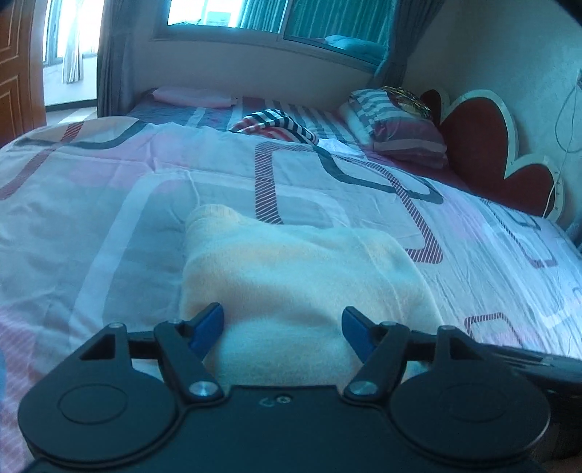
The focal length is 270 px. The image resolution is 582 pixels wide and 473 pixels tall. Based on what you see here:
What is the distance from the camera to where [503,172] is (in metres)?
1.060

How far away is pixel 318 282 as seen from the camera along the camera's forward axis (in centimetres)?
17.0

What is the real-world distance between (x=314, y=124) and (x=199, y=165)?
1.278 metres

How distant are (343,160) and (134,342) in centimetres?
43.3

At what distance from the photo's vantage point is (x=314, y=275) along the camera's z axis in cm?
17.8

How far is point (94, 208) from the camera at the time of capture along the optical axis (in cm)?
22.1

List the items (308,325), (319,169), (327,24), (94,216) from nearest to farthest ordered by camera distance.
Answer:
(308,325) → (94,216) → (319,169) → (327,24)

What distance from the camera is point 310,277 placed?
6.81 inches

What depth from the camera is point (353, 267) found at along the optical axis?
0.672 ft

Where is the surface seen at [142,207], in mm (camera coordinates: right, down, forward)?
(-143, -39, 242)

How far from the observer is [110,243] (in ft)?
0.655

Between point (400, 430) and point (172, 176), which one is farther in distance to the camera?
point (172, 176)

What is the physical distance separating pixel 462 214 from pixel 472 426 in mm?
501

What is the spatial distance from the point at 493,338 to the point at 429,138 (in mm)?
1358

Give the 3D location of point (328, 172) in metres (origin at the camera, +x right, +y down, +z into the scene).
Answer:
(0.066, -0.112, 0.396)

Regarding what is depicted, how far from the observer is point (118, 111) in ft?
4.506

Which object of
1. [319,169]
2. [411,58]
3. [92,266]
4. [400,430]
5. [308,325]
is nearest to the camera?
[400,430]

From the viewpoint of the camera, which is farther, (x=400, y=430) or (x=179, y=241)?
(x=179, y=241)

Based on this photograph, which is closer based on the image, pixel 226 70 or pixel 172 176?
pixel 172 176

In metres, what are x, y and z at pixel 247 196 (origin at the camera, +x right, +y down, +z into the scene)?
(-0.042, -0.058, 0.303)

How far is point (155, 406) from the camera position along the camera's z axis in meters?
0.050

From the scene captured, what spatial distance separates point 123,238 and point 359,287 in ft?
0.652

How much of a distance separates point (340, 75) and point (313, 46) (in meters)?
0.293
